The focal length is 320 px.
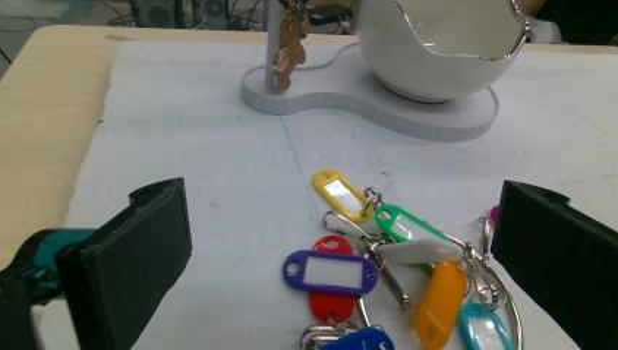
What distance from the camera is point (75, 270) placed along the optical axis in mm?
50

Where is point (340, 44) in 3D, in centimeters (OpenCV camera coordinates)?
(4.2, -17.5, 42.2)

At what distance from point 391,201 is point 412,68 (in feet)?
0.35

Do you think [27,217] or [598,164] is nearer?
[27,217]

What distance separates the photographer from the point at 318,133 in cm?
25.0

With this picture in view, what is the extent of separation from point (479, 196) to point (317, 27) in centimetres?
210.1

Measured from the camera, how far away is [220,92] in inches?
10.60

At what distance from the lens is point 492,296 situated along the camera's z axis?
0.541 ft

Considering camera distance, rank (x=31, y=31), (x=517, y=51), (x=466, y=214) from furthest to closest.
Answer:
(x=31, y=31) → (x=517, y=51) → (x=466, y=214)

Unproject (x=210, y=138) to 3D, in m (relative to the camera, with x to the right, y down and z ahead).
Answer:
(-0.071, -0.026, 0.227)

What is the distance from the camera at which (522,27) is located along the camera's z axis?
252 millimetres

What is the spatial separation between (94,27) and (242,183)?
0.31 meters

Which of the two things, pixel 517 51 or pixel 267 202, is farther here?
pixel 517 51

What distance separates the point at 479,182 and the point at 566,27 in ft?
11.07

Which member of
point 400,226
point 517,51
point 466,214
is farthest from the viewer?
point 517,51

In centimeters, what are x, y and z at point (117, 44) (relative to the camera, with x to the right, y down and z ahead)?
(-20.7, -14.1, 33.8)

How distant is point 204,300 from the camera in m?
0.15

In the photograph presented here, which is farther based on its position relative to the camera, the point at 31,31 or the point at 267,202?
the point at 31,31

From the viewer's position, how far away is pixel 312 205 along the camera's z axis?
0.20 metres

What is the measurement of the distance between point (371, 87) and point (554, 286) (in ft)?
0.78

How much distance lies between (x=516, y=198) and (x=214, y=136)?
0.19m

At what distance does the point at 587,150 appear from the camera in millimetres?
298

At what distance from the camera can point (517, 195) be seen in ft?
0.28
